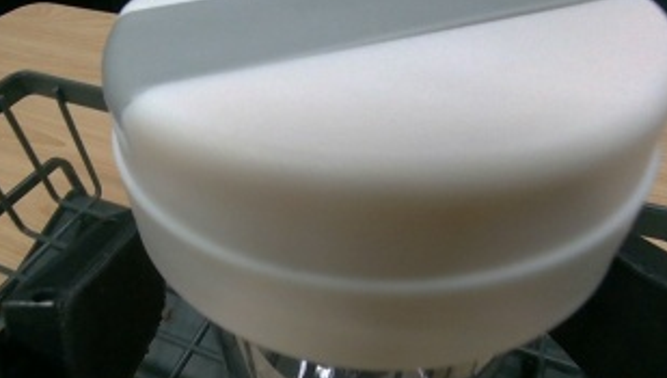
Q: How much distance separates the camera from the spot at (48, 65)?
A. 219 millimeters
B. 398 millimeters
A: B
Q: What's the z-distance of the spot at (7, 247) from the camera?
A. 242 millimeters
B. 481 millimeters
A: A
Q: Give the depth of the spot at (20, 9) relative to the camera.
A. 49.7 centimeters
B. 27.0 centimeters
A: A
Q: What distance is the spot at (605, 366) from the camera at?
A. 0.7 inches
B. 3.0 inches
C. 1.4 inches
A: B
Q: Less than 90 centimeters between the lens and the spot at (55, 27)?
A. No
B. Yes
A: B
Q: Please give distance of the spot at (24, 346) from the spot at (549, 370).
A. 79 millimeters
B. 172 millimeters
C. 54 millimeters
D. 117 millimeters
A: B
